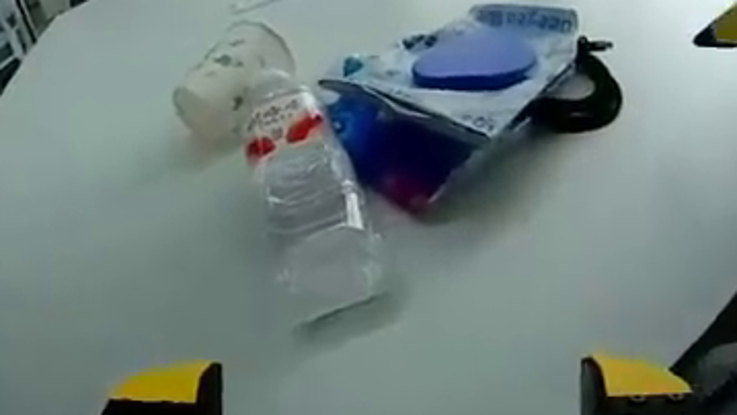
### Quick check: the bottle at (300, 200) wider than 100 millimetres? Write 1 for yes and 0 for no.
0

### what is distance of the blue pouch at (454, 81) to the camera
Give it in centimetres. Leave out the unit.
25.9

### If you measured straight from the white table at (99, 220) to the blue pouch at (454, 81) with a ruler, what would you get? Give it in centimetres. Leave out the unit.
27.1

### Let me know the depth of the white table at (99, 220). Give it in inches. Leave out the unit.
10.4

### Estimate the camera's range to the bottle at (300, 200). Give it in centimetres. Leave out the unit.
19.8

